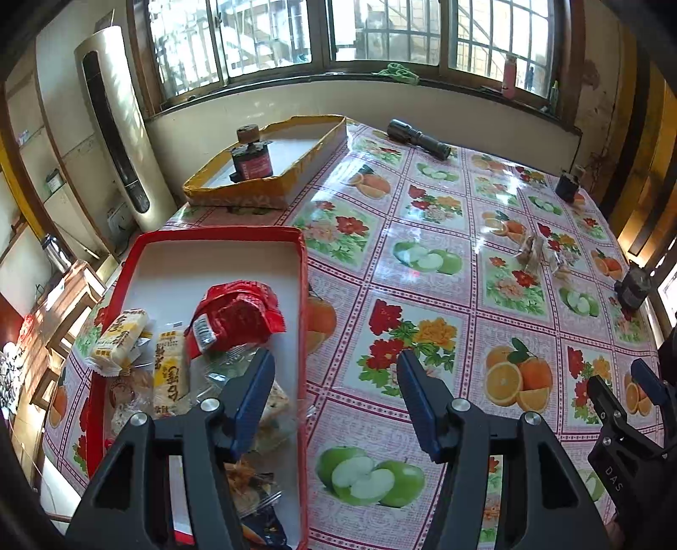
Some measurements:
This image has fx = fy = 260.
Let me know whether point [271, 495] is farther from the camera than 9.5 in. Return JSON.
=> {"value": false}
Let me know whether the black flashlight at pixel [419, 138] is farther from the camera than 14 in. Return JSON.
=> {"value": true}
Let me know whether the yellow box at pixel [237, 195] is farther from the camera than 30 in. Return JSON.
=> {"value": false}
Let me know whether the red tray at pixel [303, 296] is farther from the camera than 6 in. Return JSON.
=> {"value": true}
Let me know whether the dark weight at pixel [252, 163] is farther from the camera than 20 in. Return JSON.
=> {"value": false}
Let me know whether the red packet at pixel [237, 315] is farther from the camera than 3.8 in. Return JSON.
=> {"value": true}
